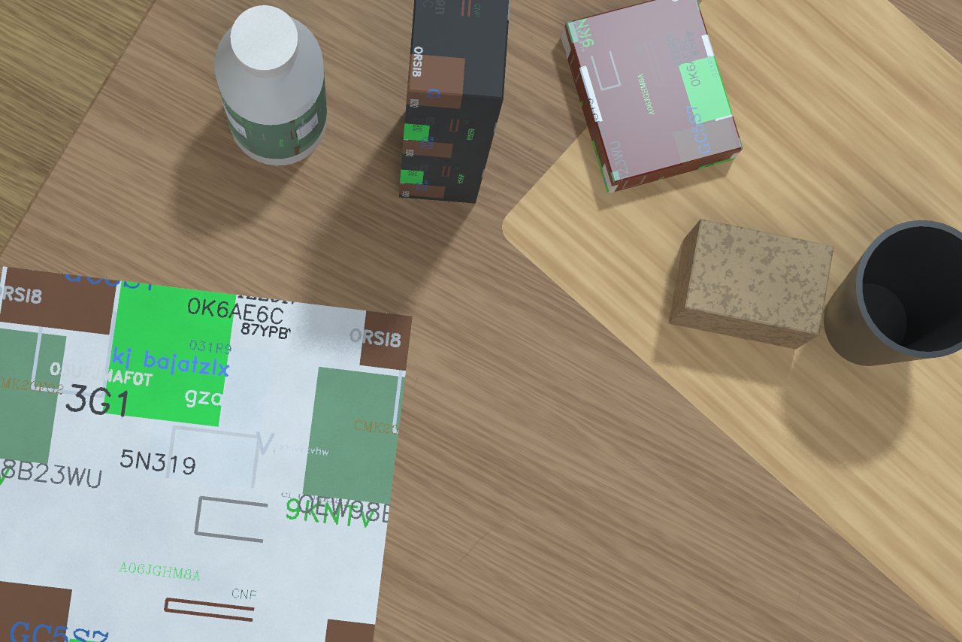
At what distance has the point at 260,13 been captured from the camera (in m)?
0.874

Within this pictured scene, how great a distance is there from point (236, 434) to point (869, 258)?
12.89 inches

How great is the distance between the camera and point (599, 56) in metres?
1.000

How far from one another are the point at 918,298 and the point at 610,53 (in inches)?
7.90

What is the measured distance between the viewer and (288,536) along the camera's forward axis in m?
0.981

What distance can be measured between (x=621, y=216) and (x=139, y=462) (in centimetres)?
27.7

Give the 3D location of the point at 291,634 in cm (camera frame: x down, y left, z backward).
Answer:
(15.6, 9.4, -97.4)

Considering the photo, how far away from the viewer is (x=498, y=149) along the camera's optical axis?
3.339ft

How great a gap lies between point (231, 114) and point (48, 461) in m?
0.200

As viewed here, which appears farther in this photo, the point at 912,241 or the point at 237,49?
the point at 912,241

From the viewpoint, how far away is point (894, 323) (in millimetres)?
1012

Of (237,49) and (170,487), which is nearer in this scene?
(237,49)

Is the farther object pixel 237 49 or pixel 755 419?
pixel 755 419

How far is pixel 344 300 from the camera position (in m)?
1.001

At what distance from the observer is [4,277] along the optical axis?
3.255ft

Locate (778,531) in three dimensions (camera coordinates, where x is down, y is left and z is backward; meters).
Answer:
(0.108, -0.152, -0.996)

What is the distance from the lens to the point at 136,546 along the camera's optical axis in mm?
976
